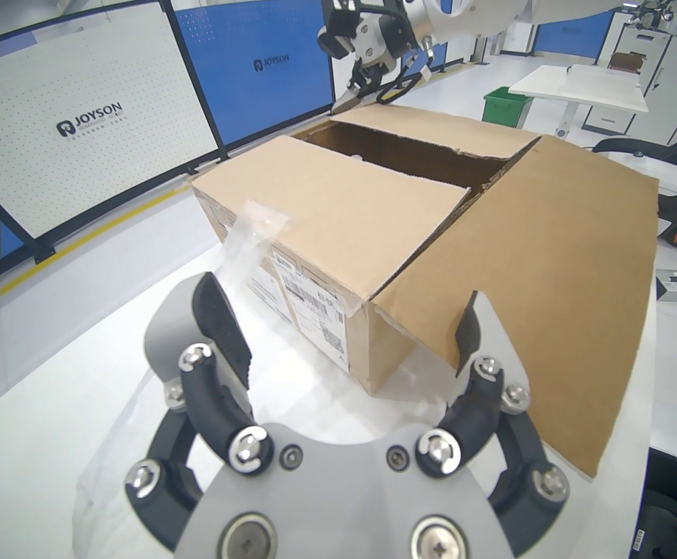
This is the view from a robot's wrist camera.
- What's the camera's distance to the spot at (597, 114)?
a) 2.31 m
b) 4.49 m
c) 16.99 m
d) 8.73 m
- a)
- How far is the spot at (265, 134) from me, looking through this camera?
a) 6.73 m
b) 4.07 m
c) 2.46 m
d) 11.15 m
- c)
- Looking at this photo, would you say the spot at (304, 242) is nearer to the camera than the spot at (246, 292)?
a) Yes
b) No
- a)
- Tell which is farther away: the spot at (75, 280) or the spot at (102, 316).
a) the spot at (102, 316)
b) the spot at (75, 280)
- b)
- Please tell me the depth of the spot at (137, 247) as seen from the camera.
a) 1.53 m
b) 2.86 m
- a)
